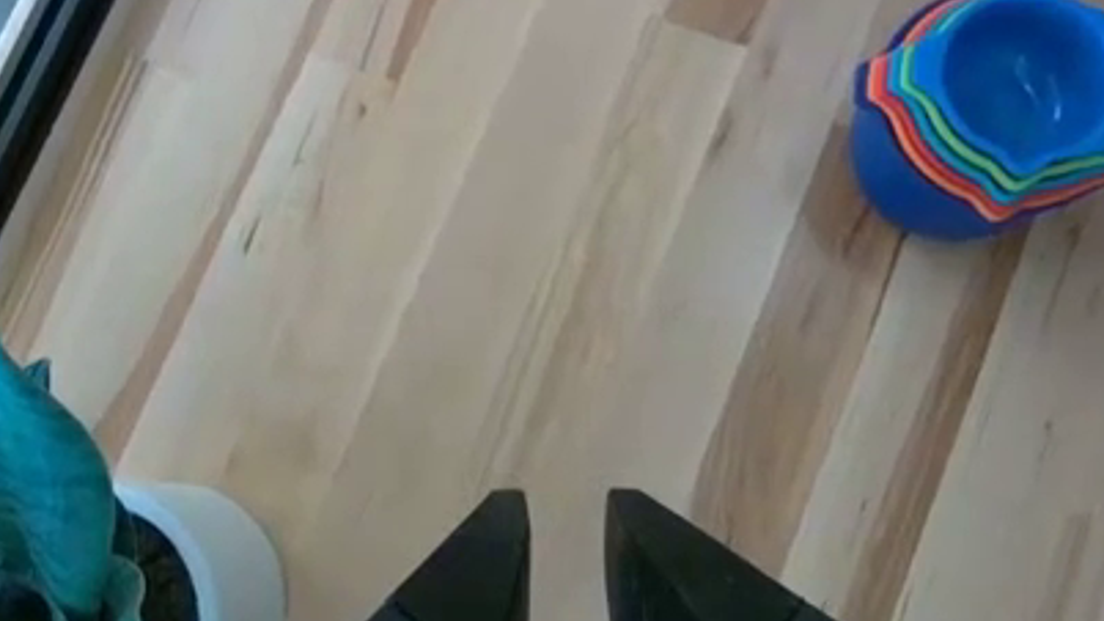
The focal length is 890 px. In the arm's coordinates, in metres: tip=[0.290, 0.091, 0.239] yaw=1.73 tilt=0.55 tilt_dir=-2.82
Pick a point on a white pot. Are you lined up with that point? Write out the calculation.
White pot: pixel (215, 534)
Going straight down, the gripper lands at: (586, 549)
Offset right in the image ≈ -0.134 m
Offset up in the image ≈ 0.006 m
Image right, in the arm's axes = (cos(yaw), sin(yaw)) = (cos(1.73), sin(1.73)) = (-0.159, 0.987)
Image up, in the arm's axes = (-sin(yaw), cos(yaw)) = (-0.987, -0.159)
Move = offset right × image right + offset up × image up = -0.134 × (-0.159, 0.987) + 0.006 × (-0.987, -0.159) = (0.015, -0.133) m
New position = tip + move = (0.290, 0.091) + (0.015, -0.133) = (0.305, -0.042) m
Distance to move = √(0.015² + (-0.133)²) = 0.134 m
Lined up (within 0.02 m)? 0.134 ≥ 0.02, so no
